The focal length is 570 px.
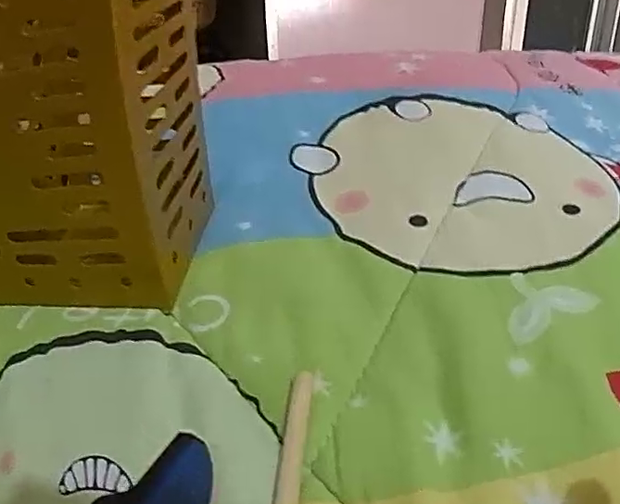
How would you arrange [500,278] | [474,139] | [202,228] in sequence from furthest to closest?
1. [474,139]
2. [202,228]
3. [500,278]

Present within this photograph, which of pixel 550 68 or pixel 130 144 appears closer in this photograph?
pixel 130 144

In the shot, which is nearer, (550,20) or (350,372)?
(350,372)

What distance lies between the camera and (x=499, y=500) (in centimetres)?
12.9

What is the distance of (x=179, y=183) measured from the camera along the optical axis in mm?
216

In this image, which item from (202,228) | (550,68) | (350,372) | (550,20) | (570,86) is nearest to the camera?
(350,372)

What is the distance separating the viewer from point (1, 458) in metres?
0.15

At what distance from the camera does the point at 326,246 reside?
0.22 metres

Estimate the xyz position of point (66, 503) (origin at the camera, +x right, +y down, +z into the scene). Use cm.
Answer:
(-7.3, 6.9, 14.2)

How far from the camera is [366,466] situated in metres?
0.14

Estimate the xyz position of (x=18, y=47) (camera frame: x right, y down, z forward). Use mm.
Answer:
(-94, -62, 154)

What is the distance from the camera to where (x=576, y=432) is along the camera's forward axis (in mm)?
140

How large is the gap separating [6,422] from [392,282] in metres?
0.14

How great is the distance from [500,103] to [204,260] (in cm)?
18.8

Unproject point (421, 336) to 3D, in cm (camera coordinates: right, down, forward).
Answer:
(3.5, 2.7, 17.8)

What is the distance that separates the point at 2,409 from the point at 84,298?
55mm

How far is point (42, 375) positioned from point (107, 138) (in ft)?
0.27

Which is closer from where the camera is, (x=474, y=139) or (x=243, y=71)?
(x=474, y=139)

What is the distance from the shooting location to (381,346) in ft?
0.58

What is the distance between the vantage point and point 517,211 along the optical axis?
0.726 ft

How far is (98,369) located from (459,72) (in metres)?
0.27

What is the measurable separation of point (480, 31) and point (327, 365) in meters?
1.33

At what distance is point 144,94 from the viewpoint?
0.583ft
